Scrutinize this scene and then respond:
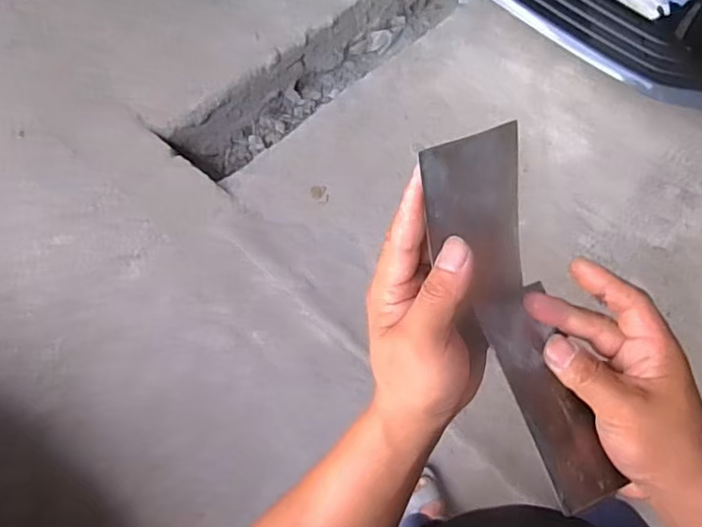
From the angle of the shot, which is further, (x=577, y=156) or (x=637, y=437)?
(x=577, y=156)

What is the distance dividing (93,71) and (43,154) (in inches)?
11.45

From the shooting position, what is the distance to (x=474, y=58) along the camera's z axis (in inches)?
65.79

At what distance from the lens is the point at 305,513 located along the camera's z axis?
1.081 feet

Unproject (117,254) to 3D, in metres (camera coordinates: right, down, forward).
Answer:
(-0.610, -0.016, 1.544)

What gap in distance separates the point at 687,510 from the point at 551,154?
1.357m

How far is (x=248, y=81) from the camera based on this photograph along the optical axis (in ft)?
5.806

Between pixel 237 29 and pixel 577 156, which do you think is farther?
pixel 237 29

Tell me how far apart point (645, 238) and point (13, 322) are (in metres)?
1.687

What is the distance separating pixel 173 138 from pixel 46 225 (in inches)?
16.37

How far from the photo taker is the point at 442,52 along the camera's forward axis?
169.2 cm

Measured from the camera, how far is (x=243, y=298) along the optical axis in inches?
58.97

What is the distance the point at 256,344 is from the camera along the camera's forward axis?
140.9 cm

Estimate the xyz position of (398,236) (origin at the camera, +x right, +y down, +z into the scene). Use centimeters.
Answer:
(2.5, -1.3, 28.0)

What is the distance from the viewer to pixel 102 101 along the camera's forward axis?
169.6 cm

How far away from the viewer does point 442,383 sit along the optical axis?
0.925ft

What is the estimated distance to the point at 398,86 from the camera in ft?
5.455

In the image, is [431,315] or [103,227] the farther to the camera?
[103,227]

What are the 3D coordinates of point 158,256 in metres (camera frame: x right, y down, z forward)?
(-0.501, -0.012, 1.531)

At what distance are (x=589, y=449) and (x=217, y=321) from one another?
1280mm

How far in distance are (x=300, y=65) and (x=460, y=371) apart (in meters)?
1.723

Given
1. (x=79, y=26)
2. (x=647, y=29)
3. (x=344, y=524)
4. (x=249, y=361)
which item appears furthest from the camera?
(x=79, y=26)

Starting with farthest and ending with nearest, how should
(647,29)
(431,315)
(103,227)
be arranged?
(103,227) → (647,29) → (431,315)
